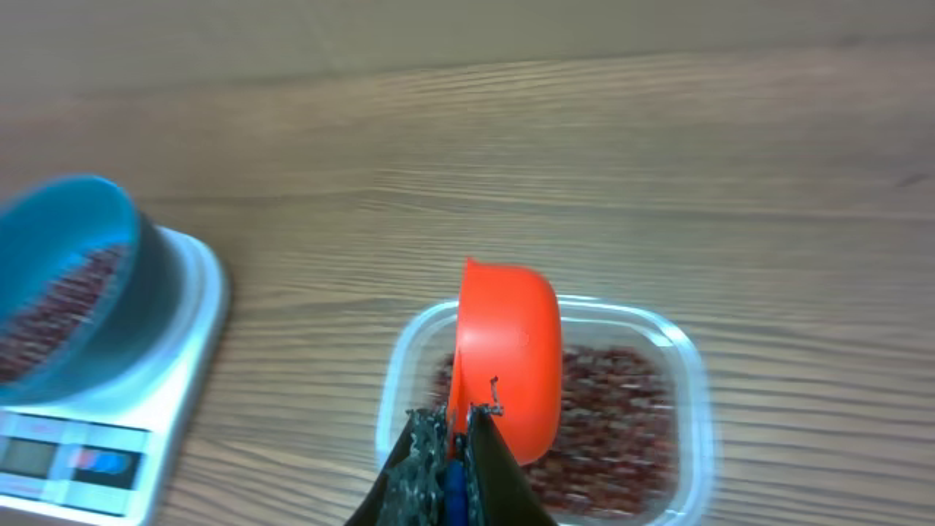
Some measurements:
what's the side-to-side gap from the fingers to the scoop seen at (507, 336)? Right: 1.2 centimetres
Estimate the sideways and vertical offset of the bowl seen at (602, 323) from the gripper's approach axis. Right: 7.3 centimetres; down: 6.4 centimetres
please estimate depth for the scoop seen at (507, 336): Approx. 12.6 centimetres
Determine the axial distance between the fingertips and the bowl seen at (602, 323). Approx. 14.4 centimetres
